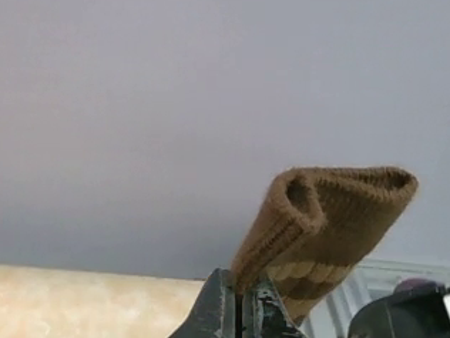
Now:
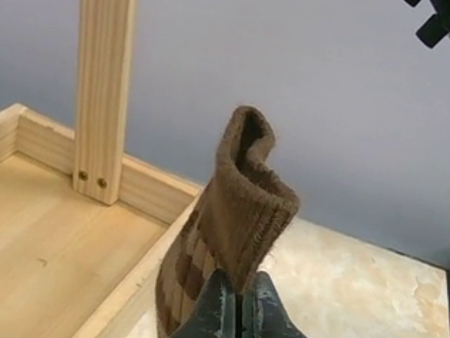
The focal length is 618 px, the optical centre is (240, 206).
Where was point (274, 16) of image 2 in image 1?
out of view
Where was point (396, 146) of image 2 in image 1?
[171, 165]
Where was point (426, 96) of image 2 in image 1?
[185, 104]
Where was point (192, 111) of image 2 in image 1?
out of view
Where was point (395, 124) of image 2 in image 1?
[163, 142]
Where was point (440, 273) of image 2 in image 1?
hidden
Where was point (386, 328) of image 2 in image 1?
out of view
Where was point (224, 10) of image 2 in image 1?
out of view
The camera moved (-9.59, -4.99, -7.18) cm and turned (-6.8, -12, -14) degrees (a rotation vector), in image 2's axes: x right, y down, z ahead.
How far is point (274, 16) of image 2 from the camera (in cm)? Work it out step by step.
In image 1: out of view, so can't triangulate
Depth ≈ 66.5 cm
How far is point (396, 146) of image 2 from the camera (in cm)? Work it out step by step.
In image 1: (171, 165)
Lens distortion: small
Without the rotation = (171, 165) rotated by (6.8, 12, 14) degrees = (321, 91)
Disparity in x = 321 - 396 = -75 px
Pixels from centre = 321 - 240 = 81 px
Depth = (focal length · move right - pixels from centre · move ahead) / disparity = (618 · (-9.59) - 81 · (-7.18)) / (-75) = (-5926.62 - (-581.58)) / (-75) = -5345.04 / (-75) = 71.3 cm
